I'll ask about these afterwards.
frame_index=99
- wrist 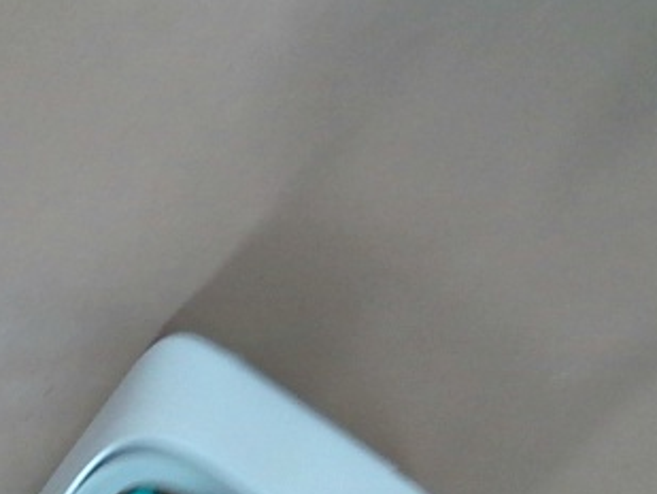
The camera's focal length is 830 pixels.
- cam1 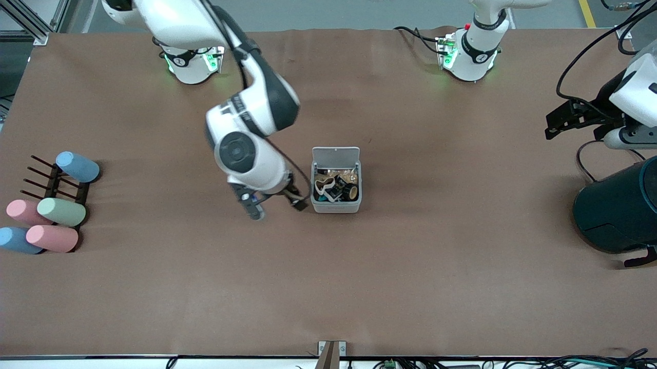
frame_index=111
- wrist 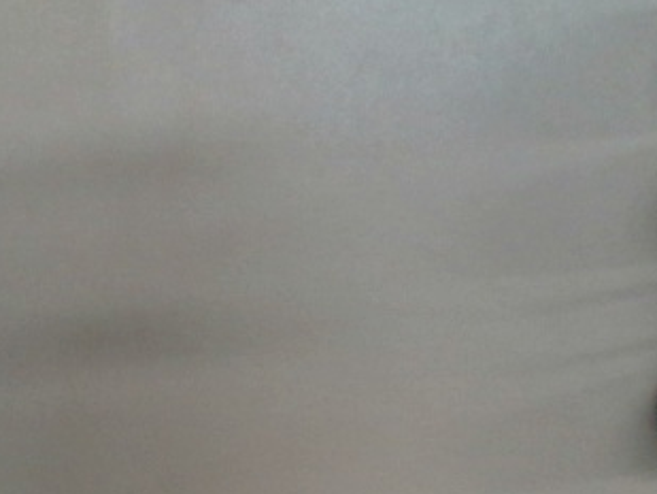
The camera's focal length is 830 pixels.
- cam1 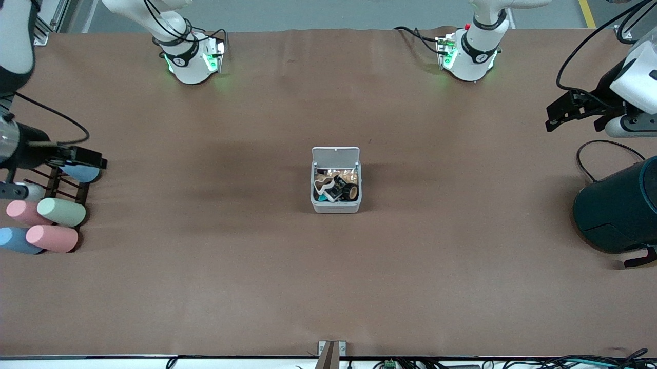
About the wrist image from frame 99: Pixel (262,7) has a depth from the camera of 12 inches.
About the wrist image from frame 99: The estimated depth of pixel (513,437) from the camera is 14 inches.
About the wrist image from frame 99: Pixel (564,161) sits 13 inches from the camera.
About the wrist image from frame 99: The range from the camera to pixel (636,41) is 12 inches.
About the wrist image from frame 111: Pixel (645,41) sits 21 inches from the camera.
